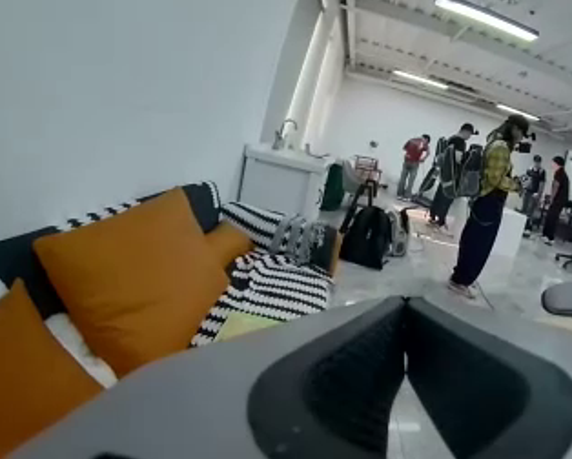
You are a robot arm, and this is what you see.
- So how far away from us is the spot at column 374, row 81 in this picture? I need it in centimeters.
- 369.5 cm.
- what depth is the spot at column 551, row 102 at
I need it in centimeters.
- 279.2 cm.
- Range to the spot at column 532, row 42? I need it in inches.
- 77.2 in.
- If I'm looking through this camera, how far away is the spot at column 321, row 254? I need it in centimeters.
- 130.4 cm.
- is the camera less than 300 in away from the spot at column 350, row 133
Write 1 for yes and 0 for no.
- 1
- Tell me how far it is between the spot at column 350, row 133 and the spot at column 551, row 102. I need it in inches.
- 141.2 in.
